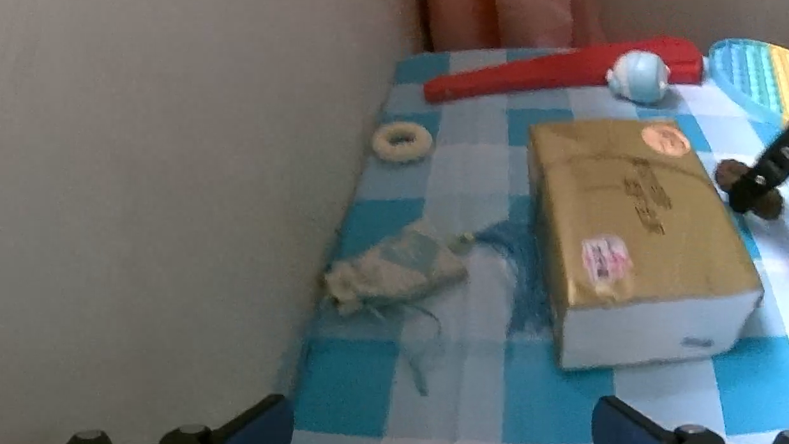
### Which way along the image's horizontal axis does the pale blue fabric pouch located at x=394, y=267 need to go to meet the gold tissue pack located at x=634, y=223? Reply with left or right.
right

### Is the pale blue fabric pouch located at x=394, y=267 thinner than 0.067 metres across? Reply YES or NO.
YES

